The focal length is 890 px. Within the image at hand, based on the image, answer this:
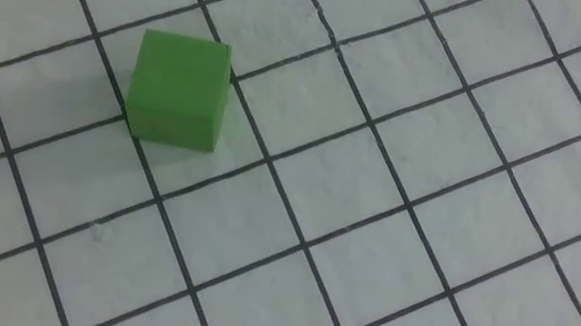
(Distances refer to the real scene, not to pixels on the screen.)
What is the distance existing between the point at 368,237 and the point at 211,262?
66mm

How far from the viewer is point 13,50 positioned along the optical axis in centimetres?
38.8

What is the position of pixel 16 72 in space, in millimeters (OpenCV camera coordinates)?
(-117, -39, 385)

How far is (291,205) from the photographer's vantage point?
0.37m

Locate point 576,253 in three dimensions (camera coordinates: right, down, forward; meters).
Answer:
(0.123, 0.039, 0.378)

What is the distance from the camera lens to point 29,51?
38.9 cm

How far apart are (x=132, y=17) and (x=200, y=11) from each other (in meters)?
0.03

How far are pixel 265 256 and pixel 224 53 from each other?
0.09 metres

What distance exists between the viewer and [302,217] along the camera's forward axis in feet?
1.22

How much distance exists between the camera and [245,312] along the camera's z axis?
0.36m

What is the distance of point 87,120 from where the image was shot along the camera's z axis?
1.246 feet

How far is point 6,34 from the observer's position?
15.38 inches

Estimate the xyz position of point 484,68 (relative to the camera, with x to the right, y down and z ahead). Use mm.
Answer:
(90, -44, 406)

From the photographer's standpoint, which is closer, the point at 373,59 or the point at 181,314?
the point at 181,314

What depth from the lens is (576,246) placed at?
37.9 cm

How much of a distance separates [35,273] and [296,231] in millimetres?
104

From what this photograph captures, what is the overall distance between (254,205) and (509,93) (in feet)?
0.42

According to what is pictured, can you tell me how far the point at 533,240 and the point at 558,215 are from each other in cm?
1.7

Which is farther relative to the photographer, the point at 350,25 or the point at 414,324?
the point at 350,25

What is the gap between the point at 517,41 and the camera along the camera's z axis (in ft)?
1.36
